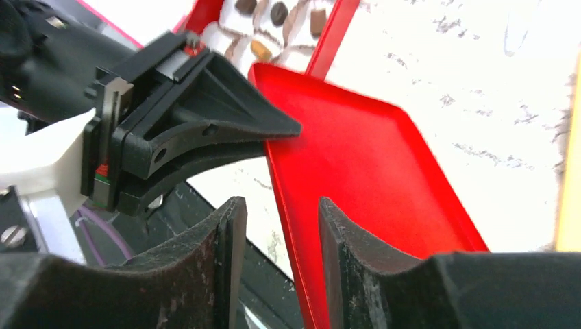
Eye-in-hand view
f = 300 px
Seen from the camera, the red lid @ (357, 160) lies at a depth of 25 cm.
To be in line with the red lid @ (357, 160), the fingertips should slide 6 cm right.
